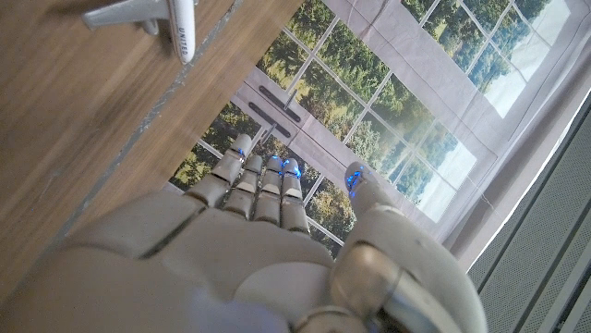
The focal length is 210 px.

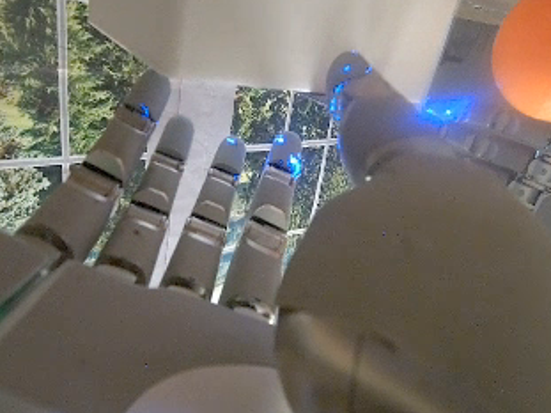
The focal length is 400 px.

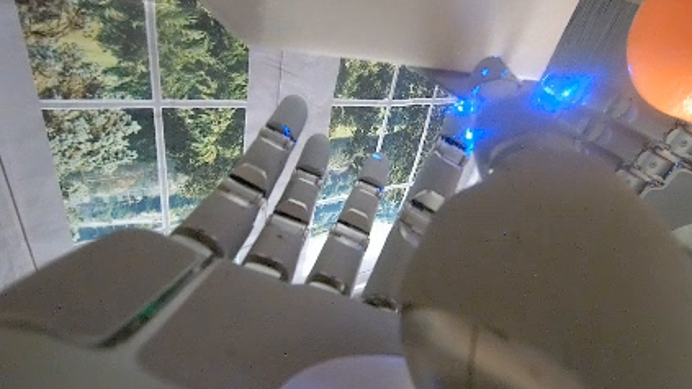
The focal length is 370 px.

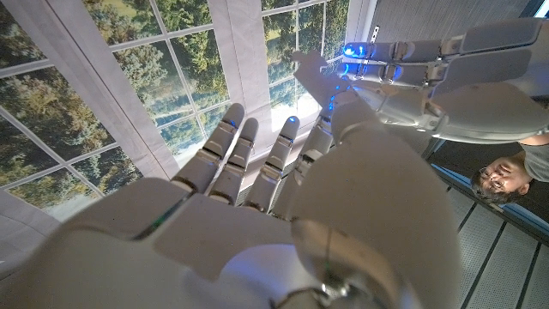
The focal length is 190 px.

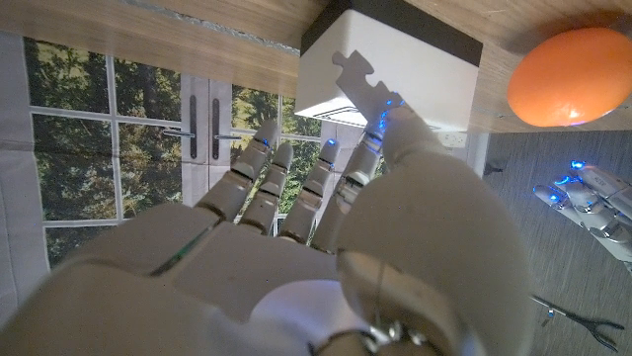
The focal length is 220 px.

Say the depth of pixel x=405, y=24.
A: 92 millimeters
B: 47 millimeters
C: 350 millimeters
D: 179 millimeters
D
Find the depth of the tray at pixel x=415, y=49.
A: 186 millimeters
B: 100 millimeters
A
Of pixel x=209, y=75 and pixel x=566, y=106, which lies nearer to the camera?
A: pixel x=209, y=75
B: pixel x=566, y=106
B
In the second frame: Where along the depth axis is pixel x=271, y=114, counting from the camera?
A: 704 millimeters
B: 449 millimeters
A
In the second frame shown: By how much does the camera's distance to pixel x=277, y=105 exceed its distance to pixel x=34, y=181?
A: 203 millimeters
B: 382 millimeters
A
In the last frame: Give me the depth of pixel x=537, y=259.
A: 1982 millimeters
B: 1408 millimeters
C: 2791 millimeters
B
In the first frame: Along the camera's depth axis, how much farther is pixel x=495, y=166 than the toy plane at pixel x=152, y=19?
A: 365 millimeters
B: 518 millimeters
B
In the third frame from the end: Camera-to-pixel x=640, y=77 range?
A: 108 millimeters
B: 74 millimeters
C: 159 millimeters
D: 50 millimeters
C
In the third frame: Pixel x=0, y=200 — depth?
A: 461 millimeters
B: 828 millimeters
A
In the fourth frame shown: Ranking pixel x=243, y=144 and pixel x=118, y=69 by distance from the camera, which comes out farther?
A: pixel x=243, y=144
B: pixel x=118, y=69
B
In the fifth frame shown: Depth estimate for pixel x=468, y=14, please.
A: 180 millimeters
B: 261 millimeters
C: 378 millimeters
A
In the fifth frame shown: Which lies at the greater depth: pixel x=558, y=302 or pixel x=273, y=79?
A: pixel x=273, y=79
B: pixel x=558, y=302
B
